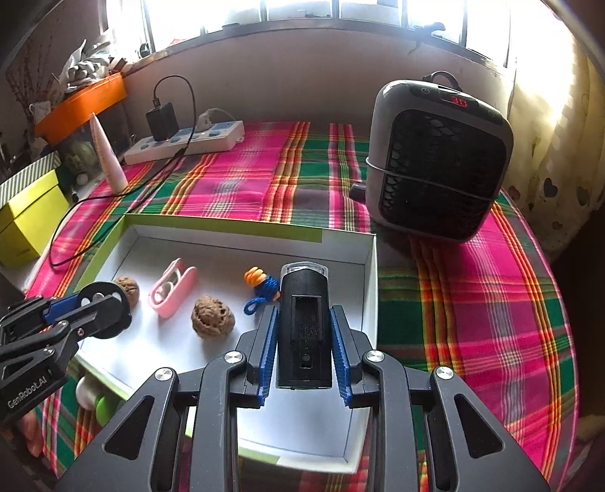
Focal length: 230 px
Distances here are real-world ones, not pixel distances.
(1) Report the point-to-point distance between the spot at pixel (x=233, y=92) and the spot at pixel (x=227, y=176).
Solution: 277 mm
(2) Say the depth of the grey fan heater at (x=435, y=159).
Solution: 135 mm
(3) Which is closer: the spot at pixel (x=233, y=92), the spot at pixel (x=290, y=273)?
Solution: the spot at pixel (x=290, y=273)
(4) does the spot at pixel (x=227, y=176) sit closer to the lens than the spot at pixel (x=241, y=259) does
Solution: no
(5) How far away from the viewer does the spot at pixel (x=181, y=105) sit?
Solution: 408 mm
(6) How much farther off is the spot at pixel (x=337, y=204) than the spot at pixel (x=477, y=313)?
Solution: 79 mm
